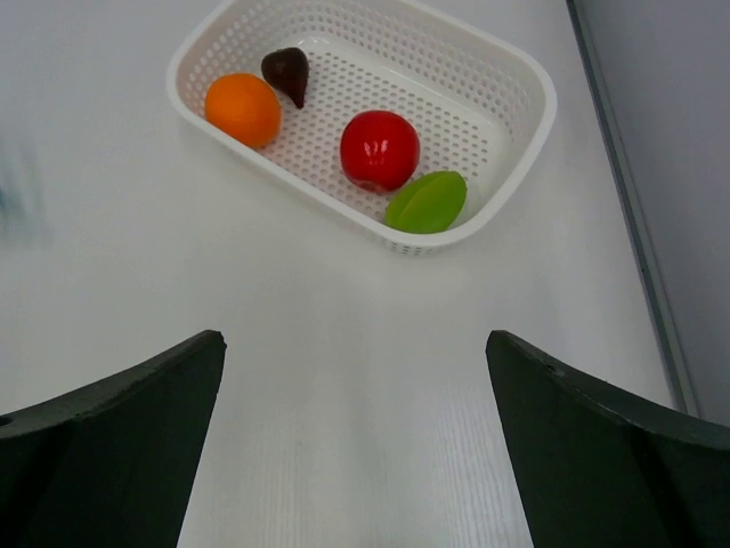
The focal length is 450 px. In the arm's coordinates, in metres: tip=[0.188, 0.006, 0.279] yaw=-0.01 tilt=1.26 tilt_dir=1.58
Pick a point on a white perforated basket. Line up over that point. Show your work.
White perforated basket: at (477, 97)
Where the gripper would land: (369, 413)
Error right in the image ≈ 0.119 m
Error up in the image ≈ 0.328 m
Image right, in the arm's axes = (cos(yaw), sin(yaw)) = (cos(-0.01), sin(-0.01)) = (1.000, -0.010)
Image up, in the arm's axes = (-sin(yaw), cos(yaw)) = (0.010, 1.000)
Move = error right · image right + error up · image up = 0.119 · (1.000, -0.010) + 0.328 · (0.010, 1.000) = (0.122, 0.327) m
Target = tip + move = (0.188, 0.006) + (0.122, 0.327) = (0.310, 0.333) m
Distance to move = √(0.122² + 0.327²) = 0.349 m
Lined up already (within 0.02 m)? 0.349 ≥ 0.02, so no
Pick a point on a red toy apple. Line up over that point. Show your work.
Red toy apple: at (379, 145)
Where the gripper would land: (369, 413)
Error right in the image ≈ 0.011 m
Error up in the image ≈ 0.230 m
Image right, in the arm's axes = (cos(yaw), sin(yaw)) = (cos(-0.01), sin(-0.01)) = (1.000, -0.010)
Image up, in the arm's axes = (-sin(yaw), cos(yaw)) = (0.010, 1.000)
Move = error right · image right + error up · image up = 0.011 · (1.000, -0.010) + 0.230 · (0.010, 1.000) = (0.013, 0.230) m
Target = tip + move = (0.188, 0.006) + (0.013, 0.230) = (0.201, 0.236) m
Distance to move = √(0.013² + 0.230²) = 0.230 m
Lined up already (within 0.02 m)? 0.230 ≥ 0.02, so no
